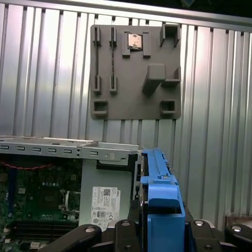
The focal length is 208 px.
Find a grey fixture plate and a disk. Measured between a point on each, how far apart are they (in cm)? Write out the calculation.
Grey fixture plate: at (136, 70), depth ≈ 47.8 cm
Disk: at (161, 210), depth ≈ 11.7 cm
Offset across the image ≈ 18.2 cm
Depth offset = 47.8 - 11.7 = 36.1 cm
Distance = √(offset across the image² + depth offset²) = √(18.2² + 36.1²) = 40.4 cm
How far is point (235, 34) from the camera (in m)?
0.51
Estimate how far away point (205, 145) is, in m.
0.50
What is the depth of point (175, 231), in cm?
11.2
